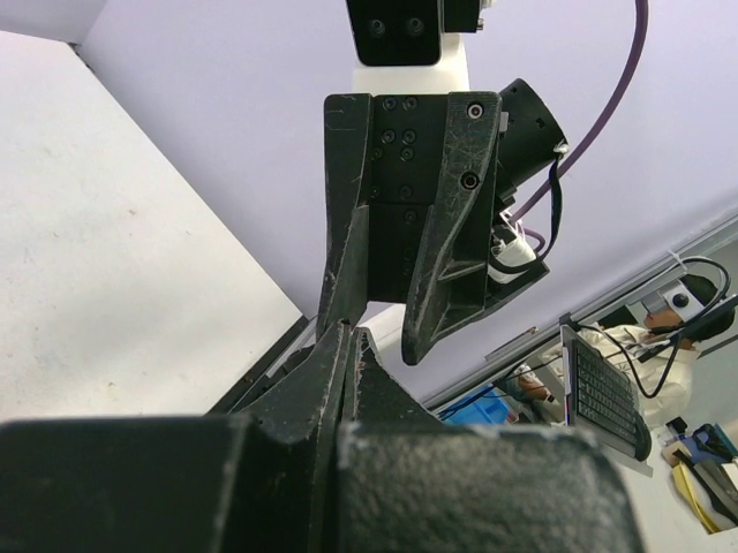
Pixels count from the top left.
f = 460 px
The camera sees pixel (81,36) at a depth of 905 millimetres.
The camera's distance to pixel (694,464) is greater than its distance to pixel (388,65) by 2154 millimetres.
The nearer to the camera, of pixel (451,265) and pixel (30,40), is pixel (451,265).
